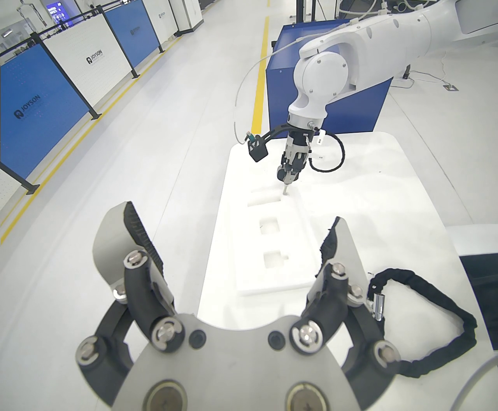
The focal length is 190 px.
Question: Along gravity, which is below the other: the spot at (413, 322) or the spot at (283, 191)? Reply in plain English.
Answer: The spot at (413, 322) is lower.

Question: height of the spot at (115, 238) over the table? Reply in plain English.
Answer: It's 381 millimetres up.

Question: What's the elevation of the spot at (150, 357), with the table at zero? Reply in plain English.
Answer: Its height is 385 millimetres.

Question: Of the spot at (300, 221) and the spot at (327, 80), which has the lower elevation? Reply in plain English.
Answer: The spot at (300, 221) is lower.

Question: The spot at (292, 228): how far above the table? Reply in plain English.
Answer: Its height is 26 millimetres.

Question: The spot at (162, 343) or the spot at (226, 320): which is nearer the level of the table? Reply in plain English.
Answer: The spot at (226, 320) is lower.

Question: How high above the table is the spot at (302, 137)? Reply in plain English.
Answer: Its height is 204 millimetres.

